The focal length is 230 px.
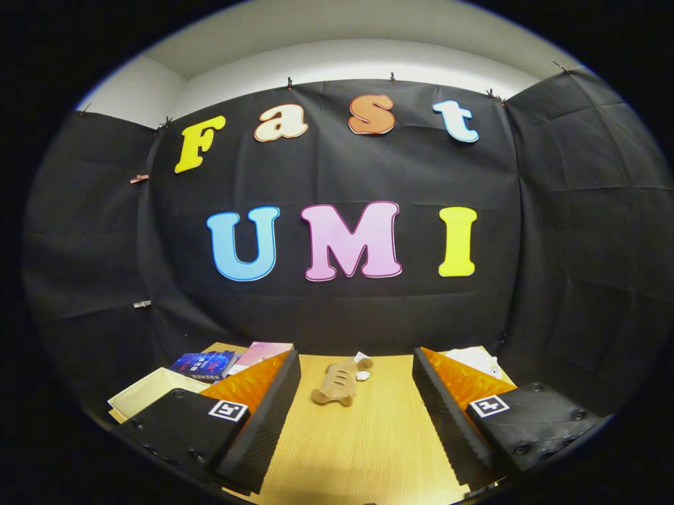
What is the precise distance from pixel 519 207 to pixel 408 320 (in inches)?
29.52

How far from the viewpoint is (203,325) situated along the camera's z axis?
0.943 metres

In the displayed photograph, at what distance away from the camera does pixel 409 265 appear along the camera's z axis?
2.691ft

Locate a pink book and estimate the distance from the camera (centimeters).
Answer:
(262,353), 66.4 centimeters

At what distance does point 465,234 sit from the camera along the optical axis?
2.601 feet

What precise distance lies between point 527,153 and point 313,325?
1286mm

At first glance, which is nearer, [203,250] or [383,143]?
[383,143]

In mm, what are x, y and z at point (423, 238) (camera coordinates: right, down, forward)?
(317, -60, 810)

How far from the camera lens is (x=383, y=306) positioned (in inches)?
32.92

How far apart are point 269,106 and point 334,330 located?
1183 mm

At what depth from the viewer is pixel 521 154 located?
710mm

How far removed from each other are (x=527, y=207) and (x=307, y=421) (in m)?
1.190

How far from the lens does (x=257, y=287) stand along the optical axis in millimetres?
883

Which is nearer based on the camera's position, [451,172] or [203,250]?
[451,172]

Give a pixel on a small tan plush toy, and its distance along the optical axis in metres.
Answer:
[338,382], 0.530 metres

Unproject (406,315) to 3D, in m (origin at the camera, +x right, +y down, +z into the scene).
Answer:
(0.267, 0.278, 0.829)

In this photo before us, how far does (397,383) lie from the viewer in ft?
1.880

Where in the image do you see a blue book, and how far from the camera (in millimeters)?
(205, 362), 612 millimeters

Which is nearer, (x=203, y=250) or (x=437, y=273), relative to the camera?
(x=437, y=273)

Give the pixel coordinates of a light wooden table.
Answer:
[366, 435]

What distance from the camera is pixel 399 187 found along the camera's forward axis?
80.9 cm
